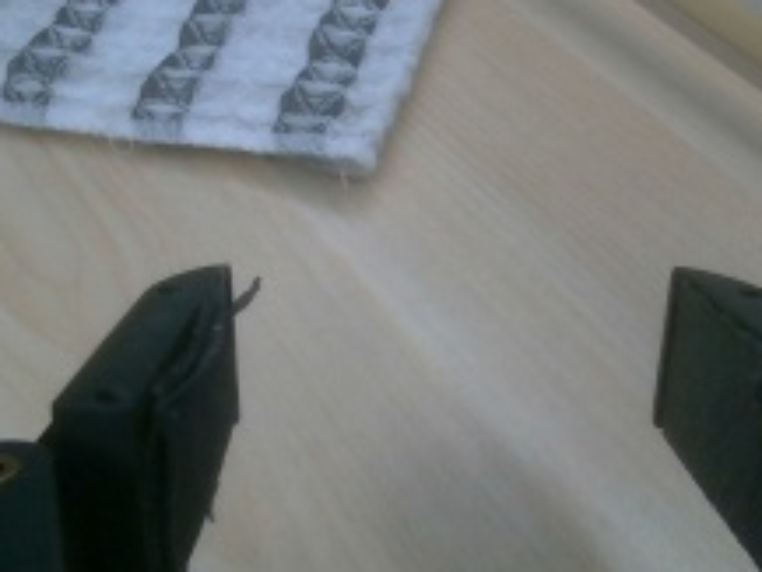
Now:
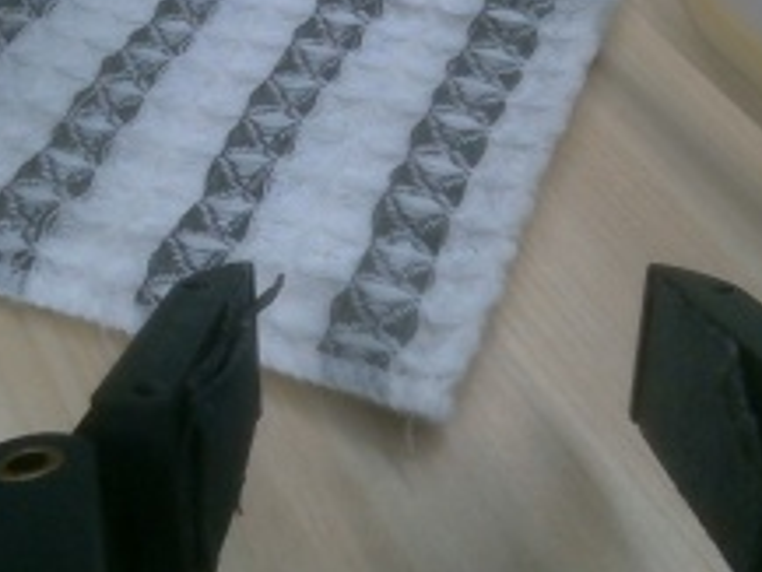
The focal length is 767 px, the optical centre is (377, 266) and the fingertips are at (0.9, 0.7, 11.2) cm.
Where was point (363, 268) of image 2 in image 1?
[302, 77]
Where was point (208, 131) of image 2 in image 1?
[178, 5]
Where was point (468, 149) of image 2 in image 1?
out of view
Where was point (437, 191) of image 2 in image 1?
[355, 27]
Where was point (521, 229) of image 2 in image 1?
[420, 47]
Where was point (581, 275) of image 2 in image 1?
[469, 82]
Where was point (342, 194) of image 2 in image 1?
[284, 35]
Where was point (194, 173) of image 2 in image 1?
[170, 34]
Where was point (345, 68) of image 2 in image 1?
out of view
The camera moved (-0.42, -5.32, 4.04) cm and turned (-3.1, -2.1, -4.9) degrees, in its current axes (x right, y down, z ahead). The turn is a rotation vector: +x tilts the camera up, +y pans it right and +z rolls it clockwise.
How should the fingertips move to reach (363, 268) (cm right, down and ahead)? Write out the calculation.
Match in image 1: (302, 77)
Lens distortion: small
With the camera's turn undone = (302, 77) rotated by (3.1, 2.1, 4.9) degrees = (348, 28)
Parallax in y = 28 − 268 = -240 px
Pixels from centre = 28 − 266 = -238 px
Depth = (focal length × move down − pixels from centre × move ahead) ÷ parallax = (767 × (-5.32) − (-238) × 4.04) ÷ (-240) = (-4080.44 − (-961.52)) ÷ (-240) = -3118.92 ÷ (-240) = 13.0 cm
Right of the camera = (x − centre x) × depth ÷ focal length = (363 − 377) × 13.0 ÷ 767 = -0.2 cm
Down from the camera = (y − centre y) × depth ÷ focal length = (268 − 266) × 13.0 ÷ 767 = 0.0 cm
Offset = (right, down, depth) − fingertips = (-0.2, 0.0, 13.0) − (0.9, 0.7, 11.2) = (-1.1, -0.7, 1.8) cm
Is that point where the fingertips would close? no
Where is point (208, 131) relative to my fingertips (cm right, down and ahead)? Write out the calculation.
Match in image 1: (178, 5)
Lens distortion: small
With the camera's turn undone = (178, 5) rotated by (3.1, 2.1, 4.9) degrees = (229, -55)
Parallax in y = -55 − 131 = -186 px
Pixels from centre = -55 − 266 = -321 px
Depth = (focal length × move down − pixels from centre × move ahead) ÷ parallax = (767 × (-5.32) − (-321) × 4.04) ÷ (-186) = (-4080.44 − (-1296.84)) ÷ (-186) = -2783.6 ÷ (-186) = 15.0 cm
Right of the camera = (x − centre x) × depth ÷ focal length = (208 − 377) × 15.0 ÷ 767 = -3.3 cm
Down from the camera = (y − centre y) × depth ÷ focal length = (131 − 266) × 15.0 ÷ 767 = -2.6 cm
Offset = (right, down, depth) − fingertips = (-3.3, -2.6, 15.0) − (0.9, 0.7, 11.2) = (-4.2, -3.3, 3.8) cm
Is that point where the fingertips would close? no
